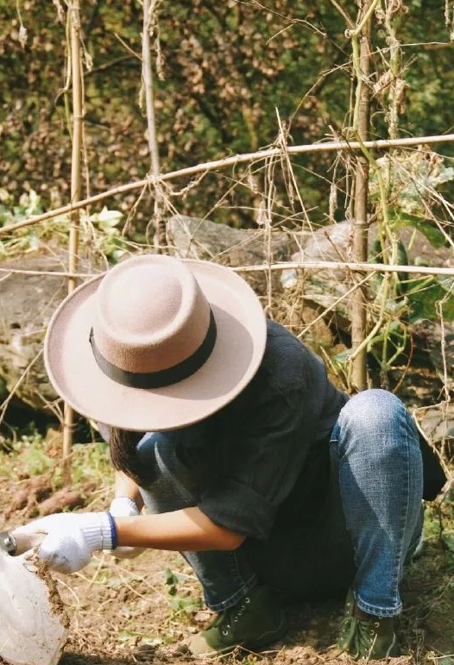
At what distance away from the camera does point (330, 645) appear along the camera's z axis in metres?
2.60

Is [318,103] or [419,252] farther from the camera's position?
[318,103]

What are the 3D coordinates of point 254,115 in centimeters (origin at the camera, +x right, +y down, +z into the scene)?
(16, -129, 592)

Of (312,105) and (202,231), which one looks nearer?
(202,231)

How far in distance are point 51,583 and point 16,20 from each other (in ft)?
13.4

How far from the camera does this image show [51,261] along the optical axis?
432 centimetres

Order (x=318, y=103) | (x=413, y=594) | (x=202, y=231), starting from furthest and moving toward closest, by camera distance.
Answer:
(x=318, y=103) → (x=202, y=231) → (x=413, y=594)

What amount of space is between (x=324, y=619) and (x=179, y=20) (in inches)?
155

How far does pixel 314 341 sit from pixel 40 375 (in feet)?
3.91

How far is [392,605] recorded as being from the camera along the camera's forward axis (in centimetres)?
244

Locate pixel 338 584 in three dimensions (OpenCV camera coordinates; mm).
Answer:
(308, 695, 2702)

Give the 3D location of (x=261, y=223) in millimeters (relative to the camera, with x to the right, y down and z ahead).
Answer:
(120, -371, 3399)

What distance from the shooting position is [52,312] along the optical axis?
13.5ft

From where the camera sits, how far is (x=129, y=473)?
8.12ft

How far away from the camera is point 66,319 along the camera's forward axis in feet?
7.80

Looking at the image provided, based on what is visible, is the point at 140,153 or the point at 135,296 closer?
the point at 135,296

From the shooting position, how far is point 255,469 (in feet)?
7.38

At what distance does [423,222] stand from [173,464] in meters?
1.36

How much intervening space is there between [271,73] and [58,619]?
4168 millimetres

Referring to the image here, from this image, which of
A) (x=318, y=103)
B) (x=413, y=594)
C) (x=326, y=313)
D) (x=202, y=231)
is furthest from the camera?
(x=318, y=103)

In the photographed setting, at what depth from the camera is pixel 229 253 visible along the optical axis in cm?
388

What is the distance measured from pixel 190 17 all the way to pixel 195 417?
413 centimetres

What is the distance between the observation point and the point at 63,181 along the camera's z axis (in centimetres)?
560
